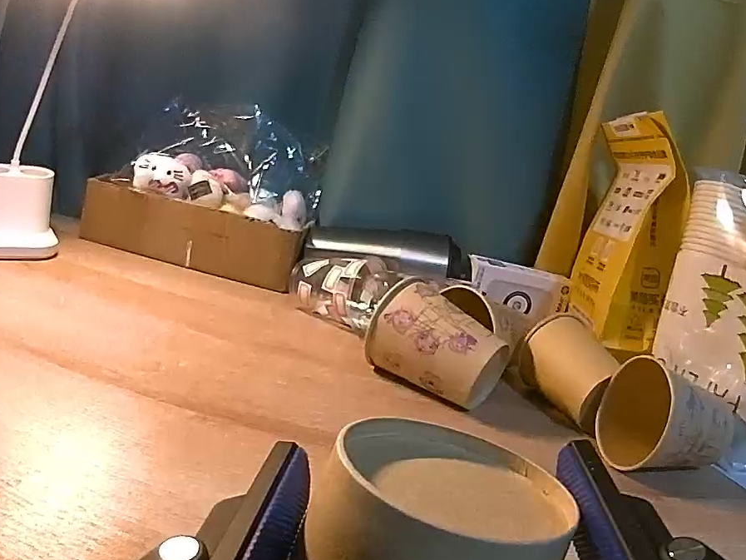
- If the printed cup at pixel (420, 339) slides right in the image, does the sideways gap between it and the tan paper cup at pixel (655, 422) get smaller? Return JSON.
- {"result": "yes"}
- Suppose the robot is aiming for the tan paper cup at pixel (655, 422) but is positioned above the printed cup at pixel (420, 339) by mistake. To fix this, should it move right or left? Return JSON.
- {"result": "right"}
- Laying a cloth over one half of the frame, left or right, which half leaves the part of the brown cardboard box at pixel (184, 234) covered? Return JSON.
- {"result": "left"}
